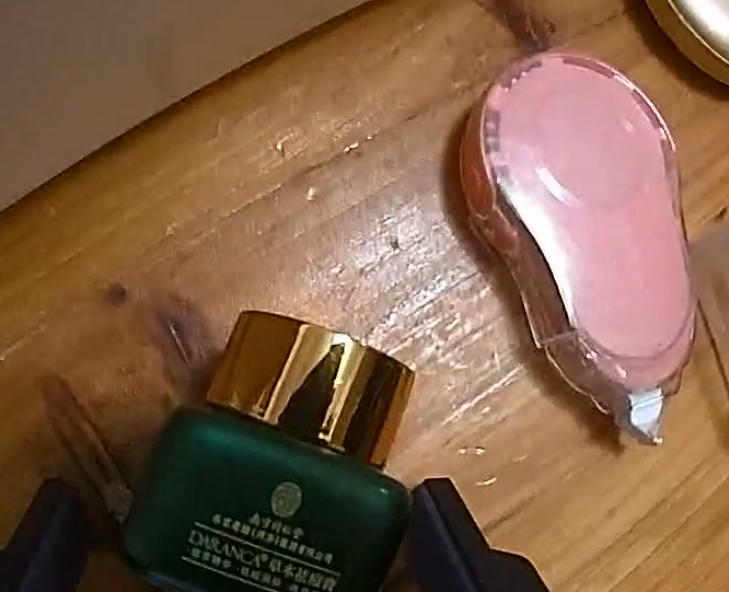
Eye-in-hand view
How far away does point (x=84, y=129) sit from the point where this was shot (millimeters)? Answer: approx. 109 mm
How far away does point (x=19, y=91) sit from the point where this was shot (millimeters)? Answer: approx. 84 mm
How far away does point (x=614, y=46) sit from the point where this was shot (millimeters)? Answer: approx. 153 mm
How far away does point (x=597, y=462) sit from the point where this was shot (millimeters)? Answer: approx. 132 mm
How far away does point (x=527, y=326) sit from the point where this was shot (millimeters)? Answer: approx. 134 mm
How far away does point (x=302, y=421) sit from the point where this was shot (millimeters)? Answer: approx. 93 mm
